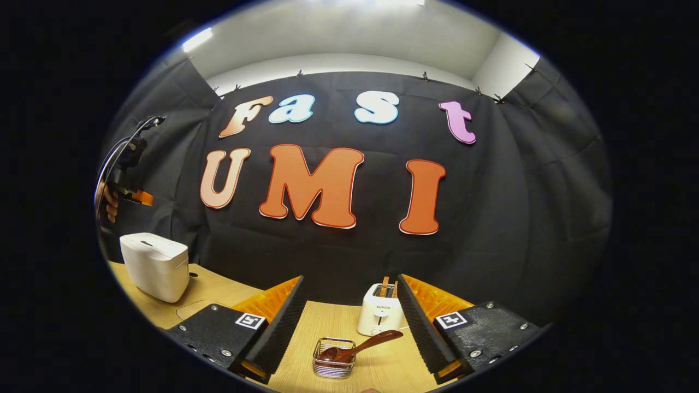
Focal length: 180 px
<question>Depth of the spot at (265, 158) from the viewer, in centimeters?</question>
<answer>62.7</answer>
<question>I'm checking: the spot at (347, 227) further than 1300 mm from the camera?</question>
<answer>No.</answer>
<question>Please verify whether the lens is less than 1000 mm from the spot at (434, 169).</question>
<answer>Yes.</answer>
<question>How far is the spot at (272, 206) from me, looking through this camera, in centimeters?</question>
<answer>59.6</answer>
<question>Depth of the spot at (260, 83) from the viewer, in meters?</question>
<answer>0.722</answer>
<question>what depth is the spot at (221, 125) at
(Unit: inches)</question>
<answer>26.8</answer>
